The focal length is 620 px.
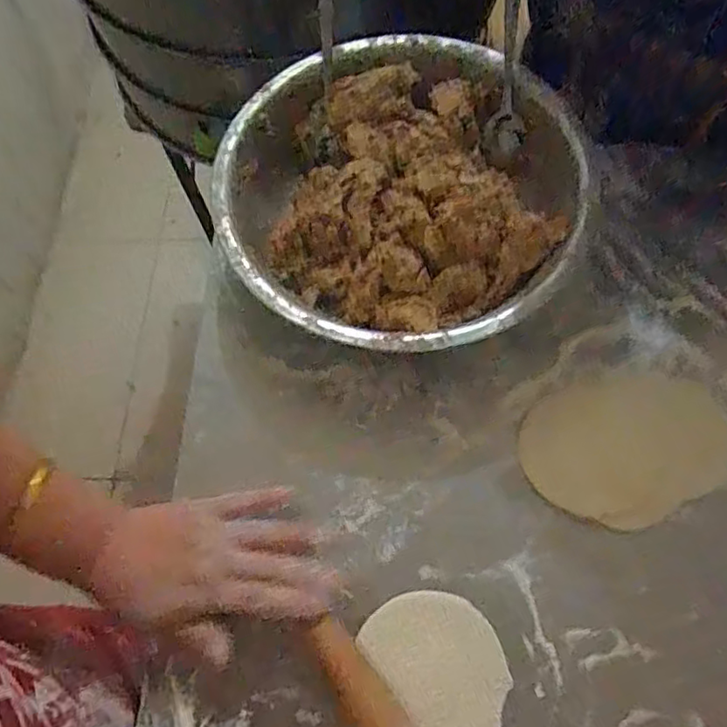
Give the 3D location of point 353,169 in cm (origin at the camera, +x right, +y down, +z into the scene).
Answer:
(-0.8, -15.9, 50.8)

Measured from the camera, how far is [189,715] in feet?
1.36

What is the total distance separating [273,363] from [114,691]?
25.5 centimetres

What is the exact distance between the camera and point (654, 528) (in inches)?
17.83

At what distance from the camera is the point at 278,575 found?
1.330 ft

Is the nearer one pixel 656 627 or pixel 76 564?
pixel 76 564

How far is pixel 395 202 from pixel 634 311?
21.7 cm

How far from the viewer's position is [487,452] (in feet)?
1.56

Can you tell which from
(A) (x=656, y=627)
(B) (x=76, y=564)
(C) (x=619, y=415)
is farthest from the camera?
(C) (x=619, y=415)

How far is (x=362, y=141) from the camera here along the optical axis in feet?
1.70

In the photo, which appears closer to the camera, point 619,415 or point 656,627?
point 656,627

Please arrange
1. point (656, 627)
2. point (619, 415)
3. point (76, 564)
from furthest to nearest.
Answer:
point (619, 415)
point (656, 627)
point (76, 564)

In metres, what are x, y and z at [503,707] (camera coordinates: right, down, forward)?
(0.092, 0.225, 0.410)

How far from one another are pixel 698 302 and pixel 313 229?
12.79 inches

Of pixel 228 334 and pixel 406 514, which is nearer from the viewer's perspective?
pixel 406 514

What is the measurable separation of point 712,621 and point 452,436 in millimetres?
216

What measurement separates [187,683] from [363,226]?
13.85 inches

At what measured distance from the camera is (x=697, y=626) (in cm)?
43.1

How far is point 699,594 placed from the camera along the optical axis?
17.23 inches

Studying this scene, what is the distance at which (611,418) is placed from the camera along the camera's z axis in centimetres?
48.5

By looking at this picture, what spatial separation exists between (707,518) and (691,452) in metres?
0.05

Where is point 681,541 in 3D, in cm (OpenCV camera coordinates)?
(22.7, 12.7, 44.9)

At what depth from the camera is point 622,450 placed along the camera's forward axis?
47.5 cm
